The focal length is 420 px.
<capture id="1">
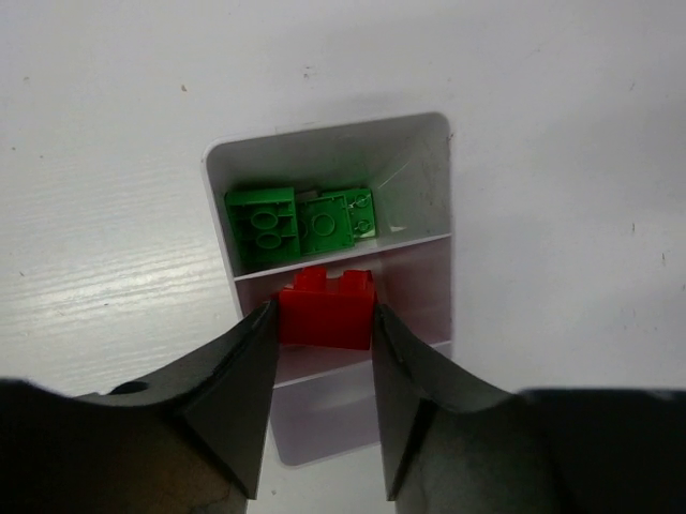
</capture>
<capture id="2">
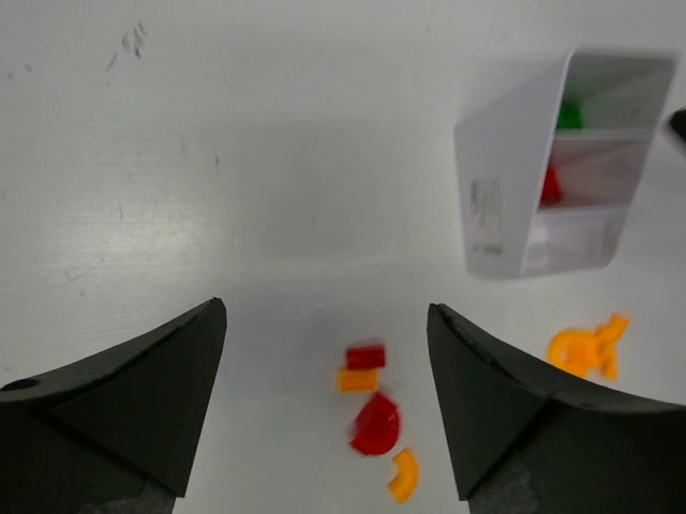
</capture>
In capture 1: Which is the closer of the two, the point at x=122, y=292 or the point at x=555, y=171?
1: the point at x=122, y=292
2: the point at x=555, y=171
1
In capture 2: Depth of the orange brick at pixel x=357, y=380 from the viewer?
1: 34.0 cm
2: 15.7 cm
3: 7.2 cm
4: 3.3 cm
1
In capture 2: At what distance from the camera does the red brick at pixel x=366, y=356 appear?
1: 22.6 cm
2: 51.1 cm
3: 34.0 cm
3
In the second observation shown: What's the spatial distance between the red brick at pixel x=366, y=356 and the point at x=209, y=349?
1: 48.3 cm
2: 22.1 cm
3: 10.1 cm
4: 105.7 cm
2
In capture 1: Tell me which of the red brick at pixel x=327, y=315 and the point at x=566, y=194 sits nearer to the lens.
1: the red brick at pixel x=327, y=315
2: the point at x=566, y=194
1
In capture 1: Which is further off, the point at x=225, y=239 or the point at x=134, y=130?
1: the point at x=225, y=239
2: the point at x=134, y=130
2
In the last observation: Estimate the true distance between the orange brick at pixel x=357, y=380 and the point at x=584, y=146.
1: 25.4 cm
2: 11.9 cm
1
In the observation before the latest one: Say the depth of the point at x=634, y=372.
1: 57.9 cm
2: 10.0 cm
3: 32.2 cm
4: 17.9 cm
3
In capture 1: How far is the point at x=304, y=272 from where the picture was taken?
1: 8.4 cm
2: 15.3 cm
2
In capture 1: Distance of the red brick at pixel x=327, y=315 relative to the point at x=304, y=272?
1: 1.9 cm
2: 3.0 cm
1
